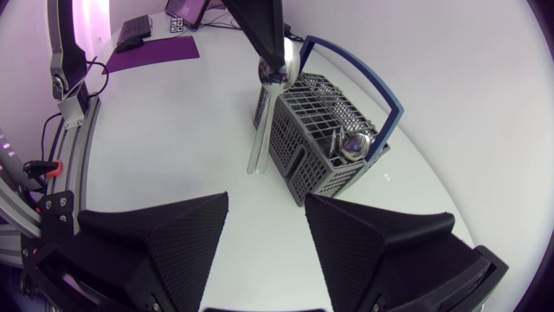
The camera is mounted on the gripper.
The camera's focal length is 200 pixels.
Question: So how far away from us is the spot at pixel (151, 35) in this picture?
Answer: around 66.5 centimetres

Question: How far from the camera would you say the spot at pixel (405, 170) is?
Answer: around 44.8 centimetres

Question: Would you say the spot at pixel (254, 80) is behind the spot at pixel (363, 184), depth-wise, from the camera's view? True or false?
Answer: true

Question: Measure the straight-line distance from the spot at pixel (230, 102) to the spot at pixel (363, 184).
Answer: around 35.5 centimetres

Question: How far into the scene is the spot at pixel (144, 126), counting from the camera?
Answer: around 34.7 centimetres

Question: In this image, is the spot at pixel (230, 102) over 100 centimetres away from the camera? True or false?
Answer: false

